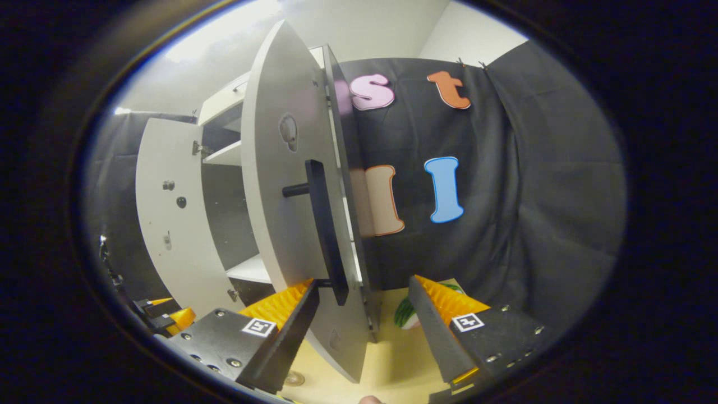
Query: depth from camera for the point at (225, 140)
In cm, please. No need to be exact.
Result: approx. 53 centimetres
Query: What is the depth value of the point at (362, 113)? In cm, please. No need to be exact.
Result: approx. 65 centimetres
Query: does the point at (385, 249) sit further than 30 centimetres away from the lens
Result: yes
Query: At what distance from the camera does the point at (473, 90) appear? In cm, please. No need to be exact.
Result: approx. 55 centimetres
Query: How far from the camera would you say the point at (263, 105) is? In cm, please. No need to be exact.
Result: approx. 11 centimetres
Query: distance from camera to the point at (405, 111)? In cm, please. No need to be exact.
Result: approx. 63 centimetres
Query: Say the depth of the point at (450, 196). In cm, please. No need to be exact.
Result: approx. 66 centimetres
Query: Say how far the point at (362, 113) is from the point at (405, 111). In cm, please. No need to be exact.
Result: approx. 18 centimetres
